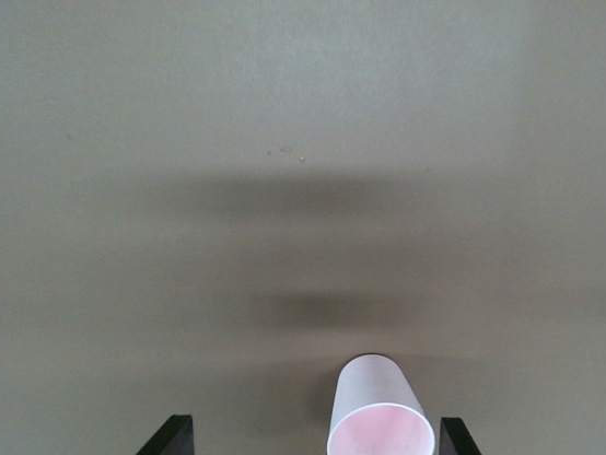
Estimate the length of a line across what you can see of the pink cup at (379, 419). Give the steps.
Real span ≈ 7.3 cm
Edge pixels: (327, 448), (417, 400)
Span in pixels = √((417 - 327)² + (448 - 400)²) = 102 px
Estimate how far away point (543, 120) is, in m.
0.306
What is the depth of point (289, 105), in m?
0.295
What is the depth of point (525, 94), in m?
0.299
